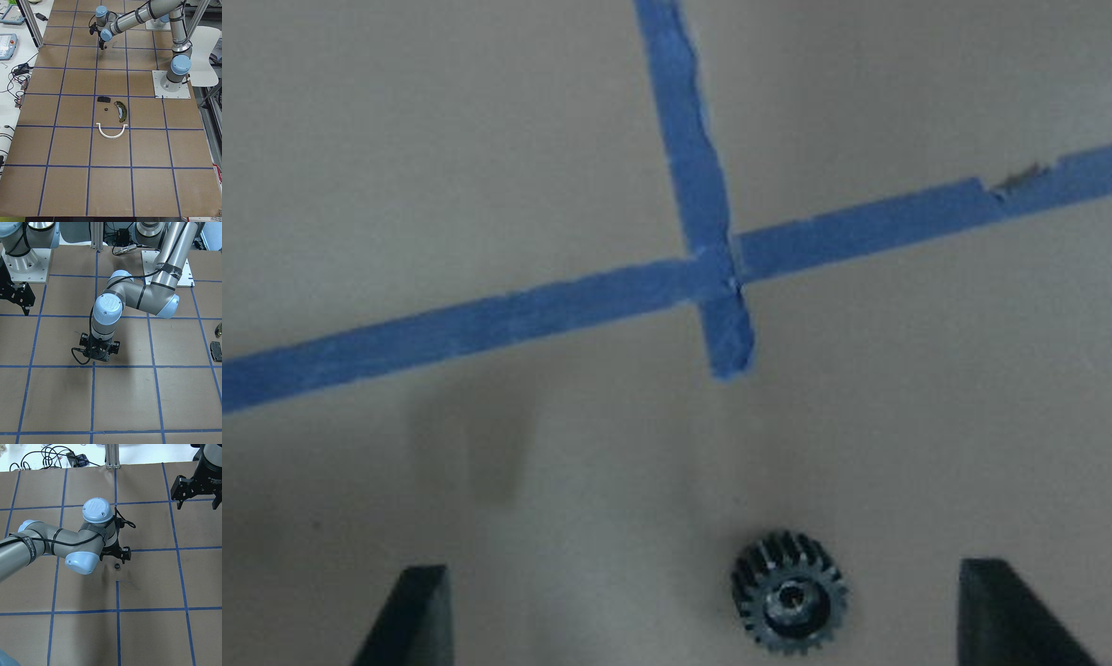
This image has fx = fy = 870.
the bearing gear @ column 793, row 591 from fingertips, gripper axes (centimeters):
right: 2.0, down: 0.9, forward: 1.5
